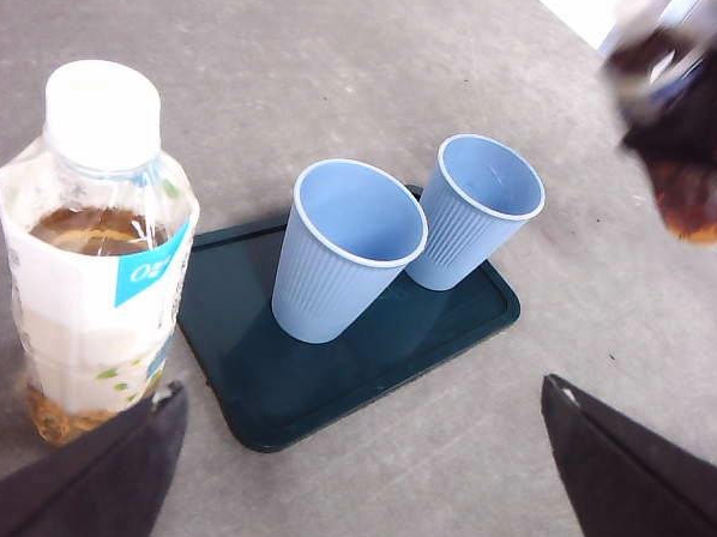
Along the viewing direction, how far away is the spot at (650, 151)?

around 33.8 centimeters

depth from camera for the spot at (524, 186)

around 40.6 centimeters

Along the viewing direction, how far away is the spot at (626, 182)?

around 68.2 centimeters

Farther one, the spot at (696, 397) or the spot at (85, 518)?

the spot at (696, 397)

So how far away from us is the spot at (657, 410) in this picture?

around 46.0 centimeters

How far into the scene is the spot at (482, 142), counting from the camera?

around 41.2 centimeters

